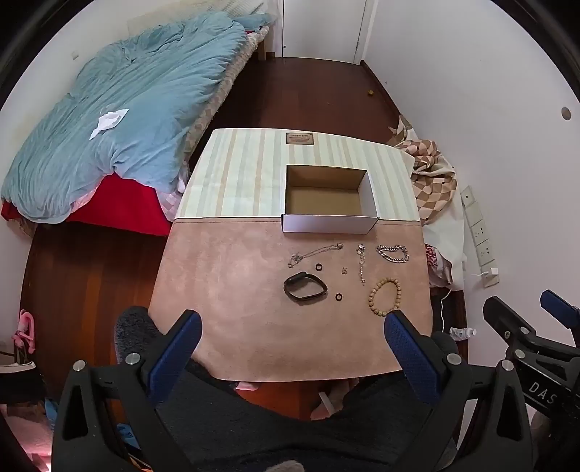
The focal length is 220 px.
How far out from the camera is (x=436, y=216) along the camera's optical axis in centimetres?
80.2

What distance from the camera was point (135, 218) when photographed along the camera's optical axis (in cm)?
62.9

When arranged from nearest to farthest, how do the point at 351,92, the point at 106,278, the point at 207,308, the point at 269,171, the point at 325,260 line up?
the point at 207,308
the point at 325,260
the point at 269,171
the point at 106,278
the point at 351,92

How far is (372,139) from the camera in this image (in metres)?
1.233

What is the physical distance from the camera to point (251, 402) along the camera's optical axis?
2.176ft

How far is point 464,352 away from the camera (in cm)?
67.1

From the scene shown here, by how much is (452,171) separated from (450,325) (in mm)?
677

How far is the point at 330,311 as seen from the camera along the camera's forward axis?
38.9 cm

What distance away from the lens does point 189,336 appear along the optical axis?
93 millimetres

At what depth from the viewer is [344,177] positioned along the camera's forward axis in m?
0.456

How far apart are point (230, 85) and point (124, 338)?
984mm

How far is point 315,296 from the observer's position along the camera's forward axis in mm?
394

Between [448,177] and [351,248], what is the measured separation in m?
0.709

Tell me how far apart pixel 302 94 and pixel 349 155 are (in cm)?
124.8

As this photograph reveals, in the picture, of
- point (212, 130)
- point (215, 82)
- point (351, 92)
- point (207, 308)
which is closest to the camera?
point (207, 308)

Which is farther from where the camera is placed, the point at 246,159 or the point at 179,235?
the point at 246,159

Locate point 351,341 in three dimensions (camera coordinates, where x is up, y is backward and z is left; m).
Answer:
(-0.172, -0.368, -0.109)

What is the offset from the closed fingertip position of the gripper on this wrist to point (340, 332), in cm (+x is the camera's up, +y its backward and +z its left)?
(-12.0, -24.4, -8.8)

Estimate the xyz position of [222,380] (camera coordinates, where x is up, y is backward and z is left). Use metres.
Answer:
(-0.237, -0.330, 0.123)

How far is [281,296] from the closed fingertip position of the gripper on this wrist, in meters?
0.272

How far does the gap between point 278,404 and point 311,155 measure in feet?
2.709

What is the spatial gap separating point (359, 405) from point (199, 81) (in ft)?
3.140

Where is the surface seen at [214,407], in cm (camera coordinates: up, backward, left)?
(-25.6, -27.0, 12.3)

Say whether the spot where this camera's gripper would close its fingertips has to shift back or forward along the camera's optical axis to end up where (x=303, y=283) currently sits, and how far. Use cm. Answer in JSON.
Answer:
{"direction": "forward", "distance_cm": 27.8}

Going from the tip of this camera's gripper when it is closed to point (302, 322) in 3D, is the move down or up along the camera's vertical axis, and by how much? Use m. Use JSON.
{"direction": "down", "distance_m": 0.101}

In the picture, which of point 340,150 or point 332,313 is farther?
point 340,150

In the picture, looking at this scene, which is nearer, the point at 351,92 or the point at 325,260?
the point at 325,260
